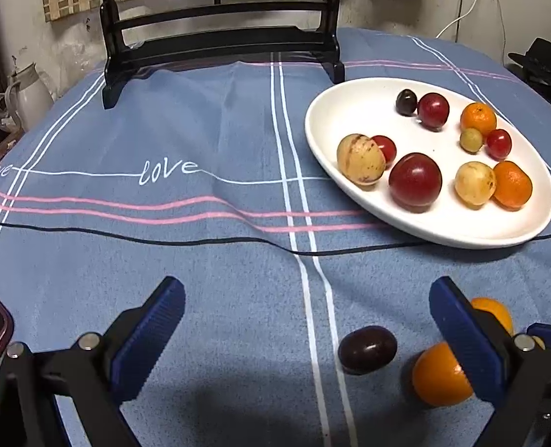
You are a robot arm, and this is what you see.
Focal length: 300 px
closer to viewer the surface at (361, 210) vs the surface at (133, 292): The surface at (133, 292).
closer to viewer the surface at (79, 60) vs the surface at (206, 7): The surface at (206, 7).
closer to viewer the surface at (470, 231) vs the surface at (332, 336): The surface at (332, 336).
the surface at (258, 40) distance to camera: 16 inches.
